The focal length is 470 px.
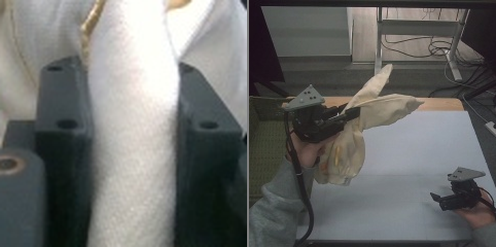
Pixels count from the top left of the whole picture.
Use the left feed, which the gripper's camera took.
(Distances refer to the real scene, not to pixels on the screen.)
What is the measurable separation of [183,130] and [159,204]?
0.59 inches

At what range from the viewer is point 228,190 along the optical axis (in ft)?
0.285

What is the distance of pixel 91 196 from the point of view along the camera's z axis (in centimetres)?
9.1

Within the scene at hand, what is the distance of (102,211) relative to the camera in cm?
8.9

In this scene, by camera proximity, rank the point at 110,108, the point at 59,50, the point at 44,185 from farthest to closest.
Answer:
the point at 59,50 → the point at 110,108 → the point at 44,185

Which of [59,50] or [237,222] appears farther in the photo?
[59,50]

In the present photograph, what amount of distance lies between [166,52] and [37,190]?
44 millimetres

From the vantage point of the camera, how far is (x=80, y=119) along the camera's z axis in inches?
3.46

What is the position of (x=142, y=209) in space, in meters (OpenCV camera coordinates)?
(0.004, 0.016, 0.089)

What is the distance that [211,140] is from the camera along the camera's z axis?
86mm

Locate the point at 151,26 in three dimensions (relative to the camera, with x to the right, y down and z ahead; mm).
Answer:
(6, -20, 100)

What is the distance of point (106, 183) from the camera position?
3.58 inches

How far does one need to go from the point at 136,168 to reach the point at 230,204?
1.9 centimetres

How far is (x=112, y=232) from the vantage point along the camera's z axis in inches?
3.44

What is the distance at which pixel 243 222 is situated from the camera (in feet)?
0.258

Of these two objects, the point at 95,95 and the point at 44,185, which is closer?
the point at 44,185

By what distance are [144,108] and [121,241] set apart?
26mm

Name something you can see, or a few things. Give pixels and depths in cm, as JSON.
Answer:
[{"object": "cloth", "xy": [116, 99], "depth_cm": 9.5}]
